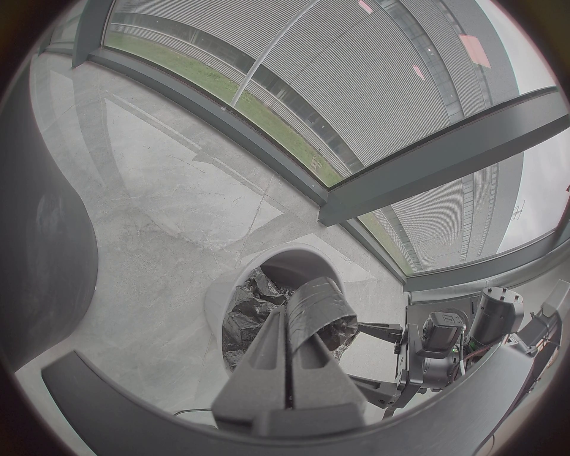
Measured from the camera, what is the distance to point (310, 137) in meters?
0.51

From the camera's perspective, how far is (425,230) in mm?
732

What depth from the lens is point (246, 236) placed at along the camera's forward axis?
1.428 ft

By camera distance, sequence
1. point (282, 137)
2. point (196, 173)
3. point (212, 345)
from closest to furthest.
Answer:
point (212, 345) < point (196, 173) < point (282, 137)

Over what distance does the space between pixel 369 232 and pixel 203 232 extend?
0.90 metres

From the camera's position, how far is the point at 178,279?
294mm

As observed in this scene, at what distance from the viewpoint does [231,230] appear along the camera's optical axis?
410mm

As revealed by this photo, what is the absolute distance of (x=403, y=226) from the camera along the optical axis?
0.76m

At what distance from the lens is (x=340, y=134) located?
0.47 meters

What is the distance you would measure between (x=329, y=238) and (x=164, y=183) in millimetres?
648

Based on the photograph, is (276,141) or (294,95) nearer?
(294,95)

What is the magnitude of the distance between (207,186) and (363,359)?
43.47 inches

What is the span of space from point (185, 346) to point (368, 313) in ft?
2.94

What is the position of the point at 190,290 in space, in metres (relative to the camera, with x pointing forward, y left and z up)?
(0.303, 0.218, -0.142)

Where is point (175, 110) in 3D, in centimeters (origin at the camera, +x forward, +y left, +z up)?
(37.0, 37.3, 40.4)

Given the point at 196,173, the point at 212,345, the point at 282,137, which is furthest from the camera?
the point at 282,137

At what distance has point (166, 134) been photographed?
0.34 m

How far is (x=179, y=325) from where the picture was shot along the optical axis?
0.26m

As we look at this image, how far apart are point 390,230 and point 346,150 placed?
1.960 ft

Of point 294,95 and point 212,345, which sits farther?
point 294,95

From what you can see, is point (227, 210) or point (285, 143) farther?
point (285, 143)

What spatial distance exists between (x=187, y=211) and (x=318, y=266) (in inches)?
13.18

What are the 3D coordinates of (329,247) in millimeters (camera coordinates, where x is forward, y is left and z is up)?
(668, -196, -82)
